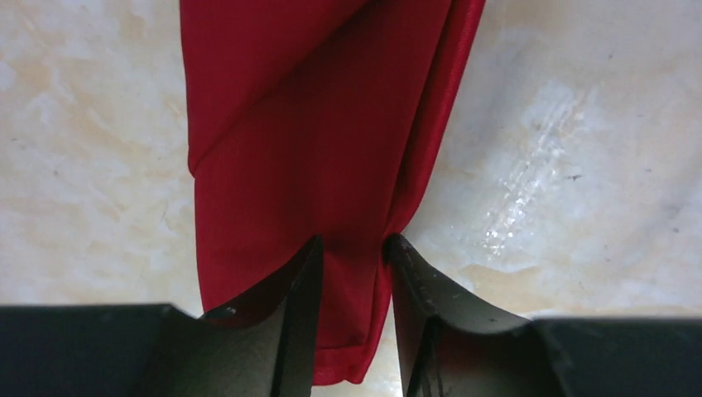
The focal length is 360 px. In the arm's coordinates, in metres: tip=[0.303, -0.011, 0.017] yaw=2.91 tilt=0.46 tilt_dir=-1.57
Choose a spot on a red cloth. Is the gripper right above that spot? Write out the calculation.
Red cloth: pixel (324, 132)
Spot straight below the gripper: (356, 244)
Offset right in the picture ≈ -0.012 m
Offset up in the picture ≈ 0.046 m
Picture right, in the arm's axes = (cos(yaw), sin(yaw)) = (cos(2.91), sin(2.91)) = (-0.973, 0.230)
Picture up, in the arm's axes = (-sin(yaw), cos(yaw)) = (-0.230, -0.973)
Move = offset right × picture right + offset up × picture up = -0.012 × (-0.973, 0.230) + 0.046 × (-0.230, -0.973) = (0.001, -0.048) m
New position = tip + move = (0.303, -0.011) + (0.001, -0.048) = (0.304, -0.059) m
Distance to move = √(0.001² + (-0.048)²) = 0.048 m
Lined up (within 0.02 m)? 0.048 ≥ 0.02, so no
